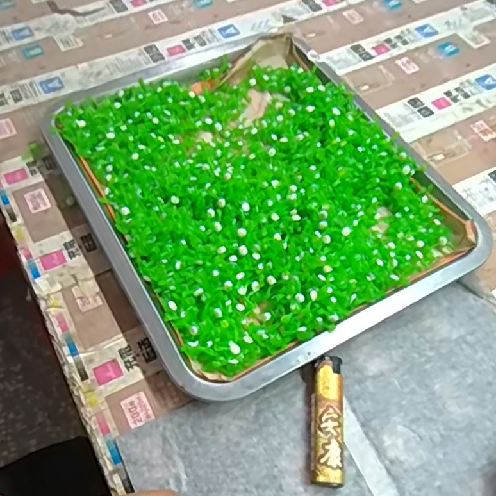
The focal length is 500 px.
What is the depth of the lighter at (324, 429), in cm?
31.1
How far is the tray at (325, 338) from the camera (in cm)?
40.7
